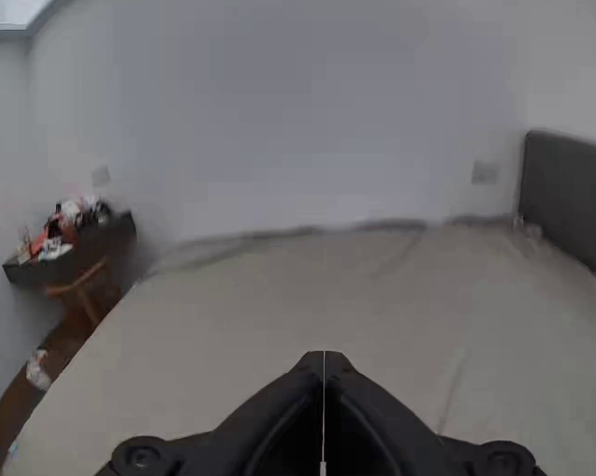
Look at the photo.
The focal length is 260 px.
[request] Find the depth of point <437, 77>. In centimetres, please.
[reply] around 95.4 centimetres
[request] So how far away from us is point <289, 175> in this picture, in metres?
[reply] around 1.221 metres
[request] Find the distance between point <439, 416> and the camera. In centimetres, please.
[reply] around 39.1 centimetres
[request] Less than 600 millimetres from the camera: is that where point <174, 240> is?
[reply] no
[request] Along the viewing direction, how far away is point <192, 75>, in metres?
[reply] around 1.050 metres
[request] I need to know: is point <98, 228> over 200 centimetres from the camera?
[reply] no
